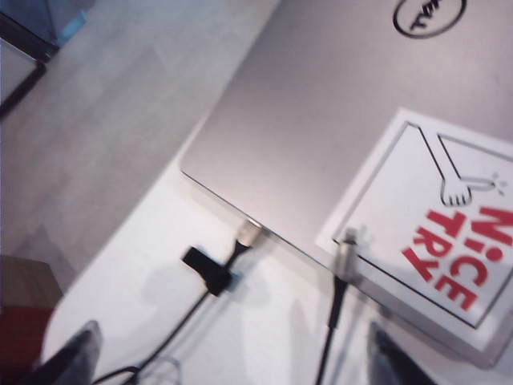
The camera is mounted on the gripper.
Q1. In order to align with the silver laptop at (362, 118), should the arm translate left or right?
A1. Right.

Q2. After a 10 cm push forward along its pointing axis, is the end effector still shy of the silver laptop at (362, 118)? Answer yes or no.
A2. Yes.

